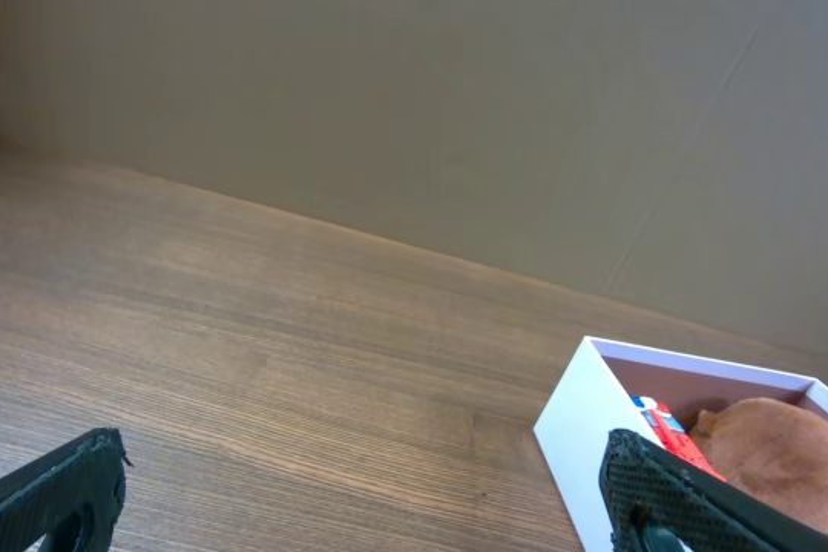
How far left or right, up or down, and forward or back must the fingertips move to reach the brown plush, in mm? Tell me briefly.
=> It's 258mm right, 160mm down and 155mm forward.
